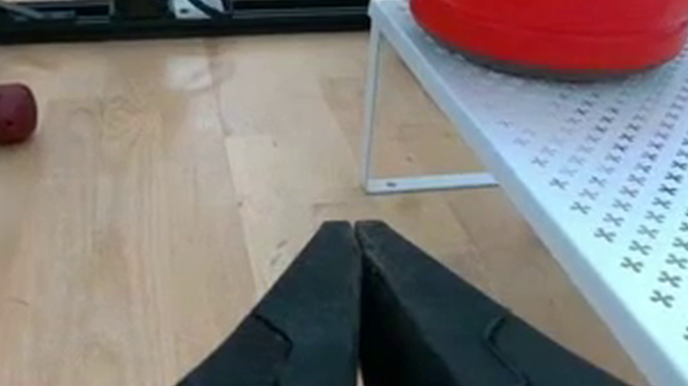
3D distance between the spot at pixel 54,33 and the spot at pixel 622,35: 22 in
direct distance the spot at pixel 33,283–the spot at pixel 505,279: 11 in
depth of the spot at pixel 505,279: 18 in
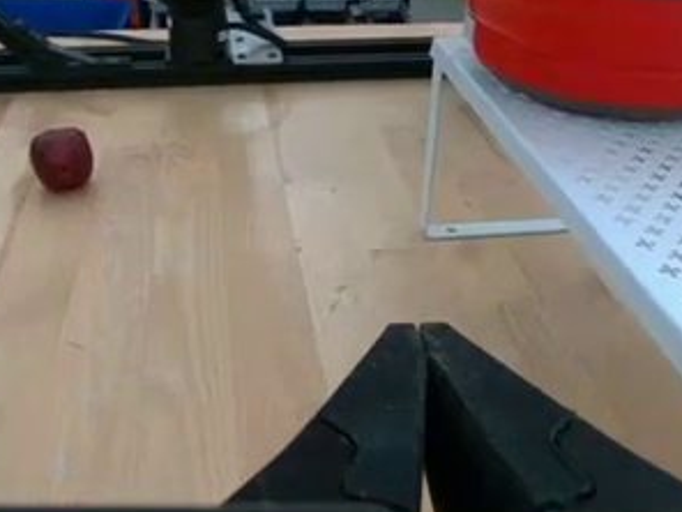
3D distance between the spot at pixel 604,5 and the spot at pixel 623,335: 8 in
direct distance the spot at pixel 588,42–the spot at pixel 508,74: 2 in
depth of the spot at pixel 563,187: 11 in
